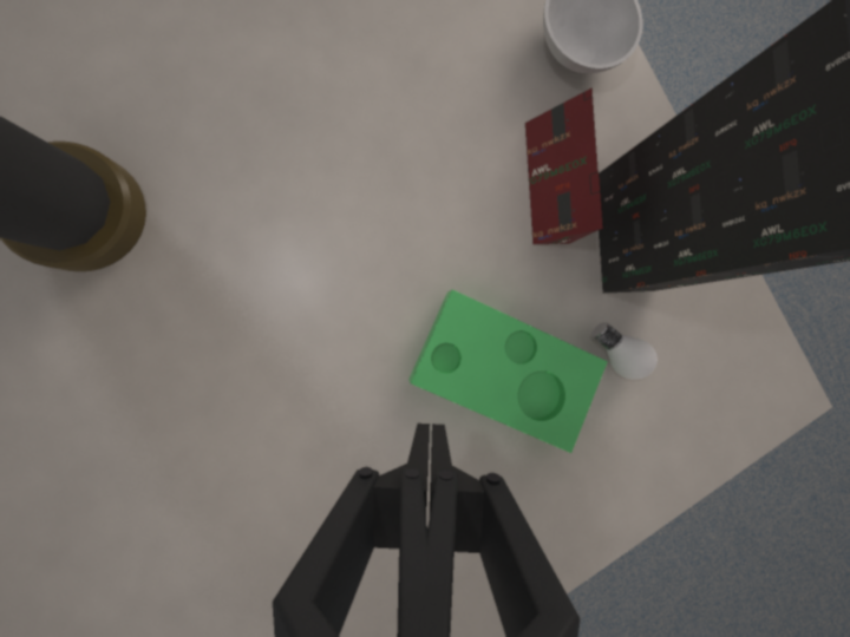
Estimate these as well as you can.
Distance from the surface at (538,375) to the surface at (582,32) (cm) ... 30.2
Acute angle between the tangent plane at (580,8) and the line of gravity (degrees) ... 45
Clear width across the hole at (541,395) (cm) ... 3.9
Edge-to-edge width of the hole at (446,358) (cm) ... 2.3
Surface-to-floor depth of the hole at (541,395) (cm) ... 1.0
